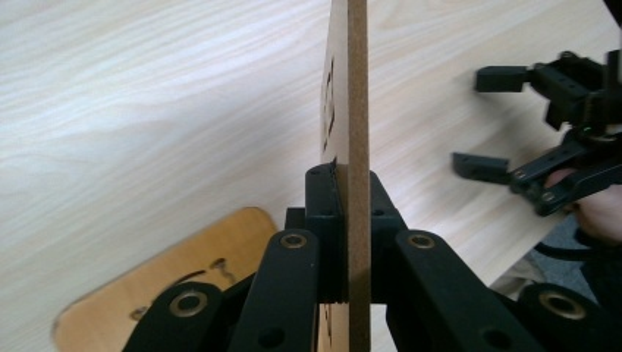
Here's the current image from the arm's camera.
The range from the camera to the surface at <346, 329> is 70 millimetres.
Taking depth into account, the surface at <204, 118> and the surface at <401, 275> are 198 millimetres apart.
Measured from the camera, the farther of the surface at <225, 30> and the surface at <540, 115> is the surface at <540, 115>.
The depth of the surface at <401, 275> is 71 millimetres.
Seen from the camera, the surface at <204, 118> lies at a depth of 231 millimetres.
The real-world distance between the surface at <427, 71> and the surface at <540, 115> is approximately 133 millimetres.
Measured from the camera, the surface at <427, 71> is 291 millimetres away.
